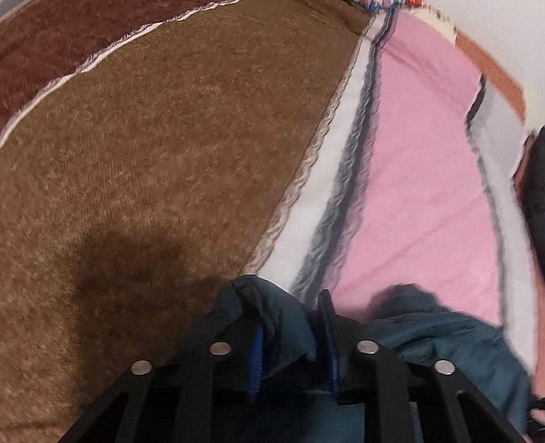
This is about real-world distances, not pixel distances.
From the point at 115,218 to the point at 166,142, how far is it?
0.225 ft

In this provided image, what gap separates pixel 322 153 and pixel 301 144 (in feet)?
0.071

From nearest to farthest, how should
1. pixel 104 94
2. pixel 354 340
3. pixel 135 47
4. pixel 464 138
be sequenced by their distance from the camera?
pixel 354 340, pixel 104 94, pixel 135 47, pixel 464 138

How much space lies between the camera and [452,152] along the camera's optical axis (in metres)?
0.380

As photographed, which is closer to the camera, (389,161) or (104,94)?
(104,94)

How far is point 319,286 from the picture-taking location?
168 millimetres

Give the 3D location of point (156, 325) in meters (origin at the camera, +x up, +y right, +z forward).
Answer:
(-0.056, -0.065, 0.123)

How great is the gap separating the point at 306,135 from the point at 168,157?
12.7cm

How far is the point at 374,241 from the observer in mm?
201

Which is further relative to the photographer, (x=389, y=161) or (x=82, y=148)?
(x=389, y=161)

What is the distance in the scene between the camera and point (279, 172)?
19.9 centimetres

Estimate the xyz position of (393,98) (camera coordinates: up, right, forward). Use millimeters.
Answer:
(210, 197, 360)

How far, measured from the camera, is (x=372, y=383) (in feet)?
0.191

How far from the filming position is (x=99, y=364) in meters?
0.101

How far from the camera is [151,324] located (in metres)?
0.123

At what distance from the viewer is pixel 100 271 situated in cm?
12.2

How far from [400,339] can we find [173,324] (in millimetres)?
136

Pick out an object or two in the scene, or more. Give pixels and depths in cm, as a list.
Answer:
- pink bedcover [426, 165]: 30.0 cm
- brown blanket [162, 141]: 17.2 cm
